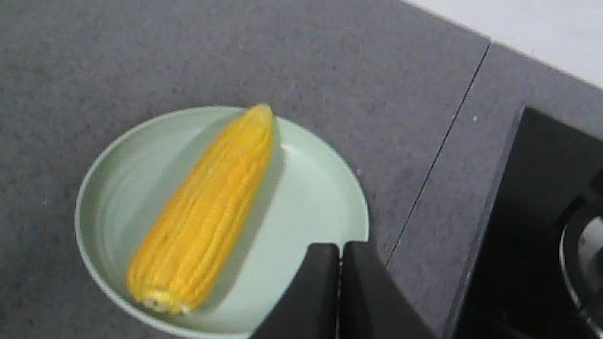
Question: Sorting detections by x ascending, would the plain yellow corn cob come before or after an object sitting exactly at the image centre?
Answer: Before

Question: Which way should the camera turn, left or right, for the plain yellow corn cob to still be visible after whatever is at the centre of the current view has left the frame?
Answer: Left

